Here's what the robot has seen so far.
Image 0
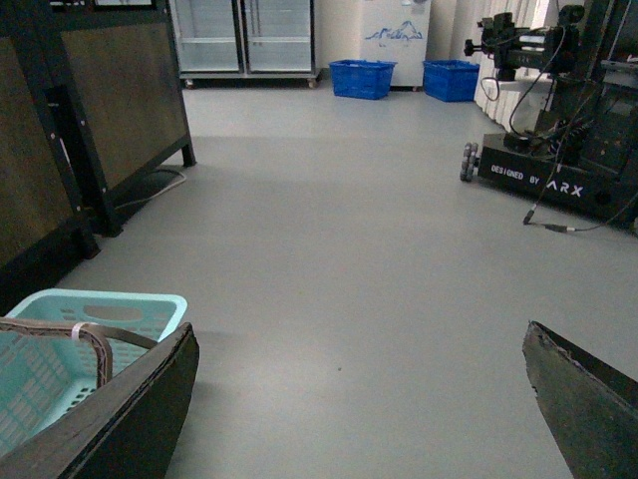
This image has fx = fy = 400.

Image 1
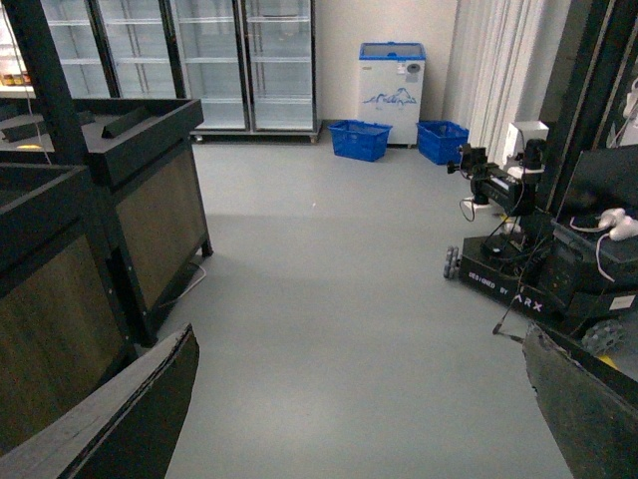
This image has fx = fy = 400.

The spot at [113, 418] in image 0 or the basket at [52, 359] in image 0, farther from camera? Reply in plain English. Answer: Of the two, the spot at [113, 418] in image 0 and the basket at [52, 359] in image 0, the farther is the basket at [52, 359] in image 0.
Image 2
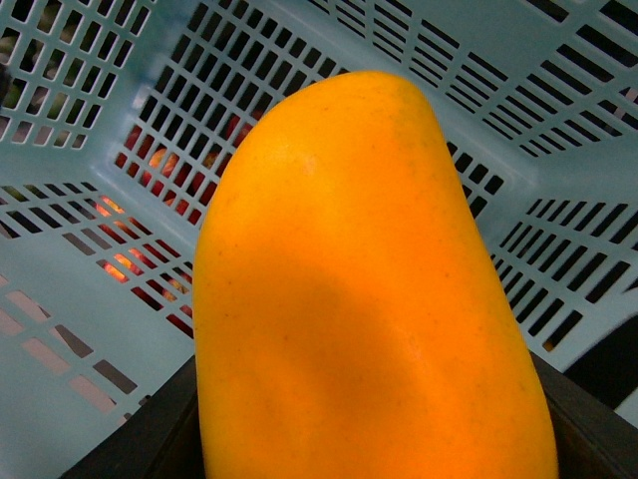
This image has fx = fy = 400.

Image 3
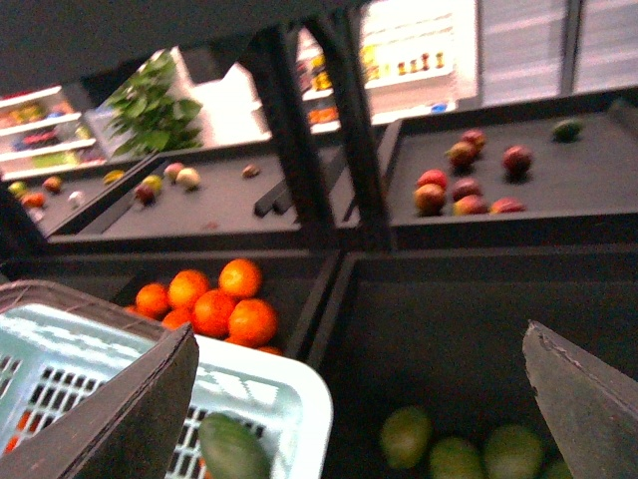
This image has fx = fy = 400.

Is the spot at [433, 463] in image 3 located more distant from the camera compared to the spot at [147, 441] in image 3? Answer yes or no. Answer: yes
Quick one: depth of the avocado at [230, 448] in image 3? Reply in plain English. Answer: The picture puts the avocado at [230, 448] in image 3 at a depth of 13.4 in.
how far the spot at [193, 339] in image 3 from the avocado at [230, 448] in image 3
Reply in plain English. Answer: In the real scene, the spot at [193, 339] in image 3 and the avocado at [230, 448] in image 3 are separated by 11.5 in, point to point.
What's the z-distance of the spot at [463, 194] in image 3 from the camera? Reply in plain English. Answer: The depth at the spot at [463, 194] in image 3 is 40.5 in.
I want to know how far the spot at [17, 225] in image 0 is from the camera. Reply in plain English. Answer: The camera sees the spot at [17, 225] in image 0 at a depth of 35.3 in.
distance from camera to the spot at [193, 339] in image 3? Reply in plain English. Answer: Looking through the camera, the spot at [193, 339] in image 3 is about 3.8 in away.
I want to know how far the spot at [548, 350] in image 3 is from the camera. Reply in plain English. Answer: The depth of the spot at [548, 350] in image 3 is 3.5 in.
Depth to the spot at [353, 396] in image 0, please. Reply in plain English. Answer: The spot at [353, 396] in image 0 appears at a camera distance of 29.3 in.
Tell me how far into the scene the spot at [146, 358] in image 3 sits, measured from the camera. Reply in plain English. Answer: From the lens, the spot at [146, 358] in image 3 is about 3.2 in away.
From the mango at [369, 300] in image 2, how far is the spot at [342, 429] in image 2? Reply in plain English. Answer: Between the mango at [369, 300] in image 2 and the spot at [342, 429] in image 2, the distance is 0.8 in.
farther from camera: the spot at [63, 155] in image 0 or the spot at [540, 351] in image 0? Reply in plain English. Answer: Seen from the camera, of the spot at [63, 155] in image 0 and the spot at [540, 351] in image 0 the further one is the spot at [63, 155] in image 0.
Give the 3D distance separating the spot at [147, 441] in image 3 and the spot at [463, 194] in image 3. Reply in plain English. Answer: The Euclidean distance from the spot at [147, 441] in image 3 to the spot at [463, 194] in image 3 measures 41.4 in.
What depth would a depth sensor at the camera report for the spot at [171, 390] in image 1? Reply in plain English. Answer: The distance between the lens and the spot at [171, 390] in image 1 is 3.3 in.
